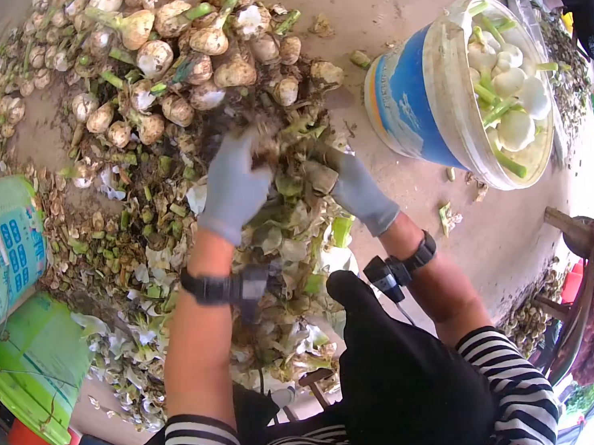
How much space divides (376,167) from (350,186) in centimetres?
20.0

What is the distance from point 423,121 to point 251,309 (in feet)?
1.22

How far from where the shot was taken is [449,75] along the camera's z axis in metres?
0.17

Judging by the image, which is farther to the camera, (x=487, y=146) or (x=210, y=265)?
(x=210, y=265)

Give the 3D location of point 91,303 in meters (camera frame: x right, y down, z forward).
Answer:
(-0.500, 0.203, 0.419)

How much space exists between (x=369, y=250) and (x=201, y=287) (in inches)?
14.04

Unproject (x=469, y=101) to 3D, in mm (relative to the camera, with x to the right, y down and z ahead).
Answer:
(160, -110, 165)

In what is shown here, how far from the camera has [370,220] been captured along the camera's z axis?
0.29m

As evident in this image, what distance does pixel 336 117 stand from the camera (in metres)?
0.40

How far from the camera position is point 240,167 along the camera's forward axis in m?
0.27

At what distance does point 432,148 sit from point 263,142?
0.23 m

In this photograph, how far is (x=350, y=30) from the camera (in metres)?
0.35

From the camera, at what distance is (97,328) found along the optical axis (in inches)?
16.04

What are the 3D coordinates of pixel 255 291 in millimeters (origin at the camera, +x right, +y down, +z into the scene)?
(-49, 82, 281)

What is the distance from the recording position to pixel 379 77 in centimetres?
32.7

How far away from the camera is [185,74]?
24.0 centimetres

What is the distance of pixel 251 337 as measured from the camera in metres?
0.38

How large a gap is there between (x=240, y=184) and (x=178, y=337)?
0.632 feet

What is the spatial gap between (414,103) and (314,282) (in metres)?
0.32
